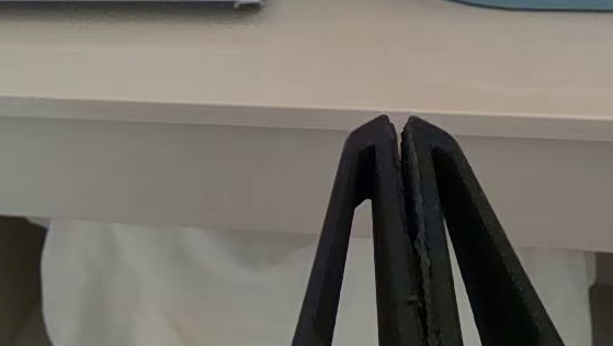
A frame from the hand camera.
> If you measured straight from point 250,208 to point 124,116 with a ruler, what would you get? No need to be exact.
9 cm
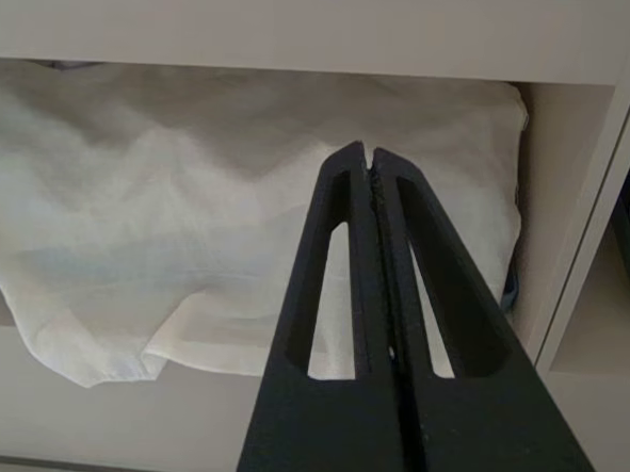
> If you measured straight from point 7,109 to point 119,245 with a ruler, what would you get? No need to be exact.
22 cm
